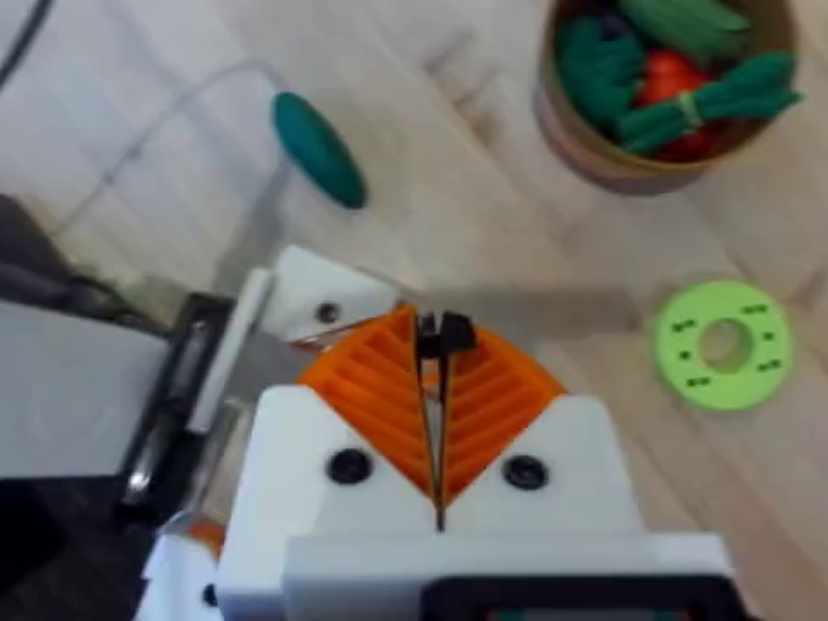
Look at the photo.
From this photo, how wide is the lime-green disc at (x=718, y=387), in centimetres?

About 9.0 cm, judging by the image.

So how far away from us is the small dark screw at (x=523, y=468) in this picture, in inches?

About 5.6 in from the camera.

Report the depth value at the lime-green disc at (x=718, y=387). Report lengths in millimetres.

Looks like 423 mm.

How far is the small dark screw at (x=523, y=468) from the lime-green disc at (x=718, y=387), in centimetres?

That's roughly 33.2 cm.

